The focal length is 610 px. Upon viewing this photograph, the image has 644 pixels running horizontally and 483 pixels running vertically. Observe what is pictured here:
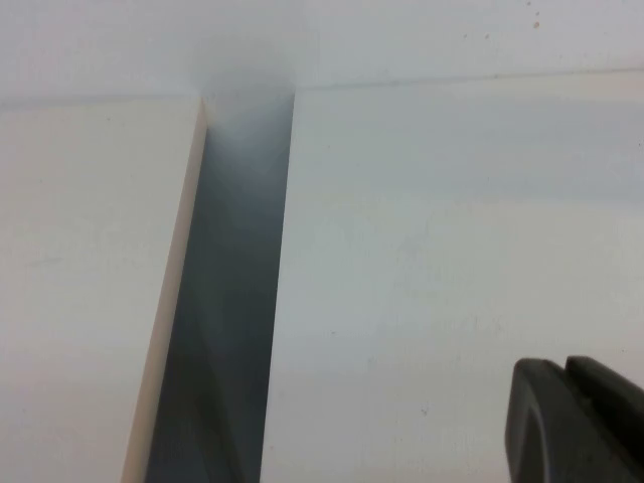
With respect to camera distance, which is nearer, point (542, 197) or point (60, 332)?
point (60, 332)

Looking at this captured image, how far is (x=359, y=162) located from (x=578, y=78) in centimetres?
24.8

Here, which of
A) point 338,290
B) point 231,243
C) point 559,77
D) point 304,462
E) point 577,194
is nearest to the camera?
point 304,462

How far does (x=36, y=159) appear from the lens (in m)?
0.560

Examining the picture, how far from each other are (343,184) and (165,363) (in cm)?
19.3

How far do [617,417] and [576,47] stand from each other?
1.885 ft

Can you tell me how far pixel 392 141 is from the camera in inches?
20.59

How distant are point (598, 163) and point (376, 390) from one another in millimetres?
276

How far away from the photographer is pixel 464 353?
0.324m

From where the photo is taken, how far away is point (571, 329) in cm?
33.2

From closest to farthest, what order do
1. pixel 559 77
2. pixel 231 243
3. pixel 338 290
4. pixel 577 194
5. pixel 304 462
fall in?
pixel 304 462 < pixel 338 290 < pixel 577 194 < pixel 559 77 < pixel 231 243

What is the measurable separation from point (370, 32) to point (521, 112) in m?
0.162

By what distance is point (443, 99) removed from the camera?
57.5 centimetres

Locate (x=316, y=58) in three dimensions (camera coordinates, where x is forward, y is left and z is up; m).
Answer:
(0.606, 0.002, 0.190)

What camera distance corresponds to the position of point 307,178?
19.15 inches

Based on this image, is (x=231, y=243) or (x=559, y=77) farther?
(x=231, y=243)

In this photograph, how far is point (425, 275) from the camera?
0.378 meters

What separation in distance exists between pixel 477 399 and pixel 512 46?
1.332ft

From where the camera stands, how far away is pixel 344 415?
300 mm

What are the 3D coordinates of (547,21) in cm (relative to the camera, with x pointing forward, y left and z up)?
(56.9, -21.3, 21.2)

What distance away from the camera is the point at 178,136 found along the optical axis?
578 millimetres

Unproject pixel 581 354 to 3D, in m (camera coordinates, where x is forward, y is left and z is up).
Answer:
(0.317, -0.136, -0.054)

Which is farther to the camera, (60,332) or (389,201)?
(389,201)
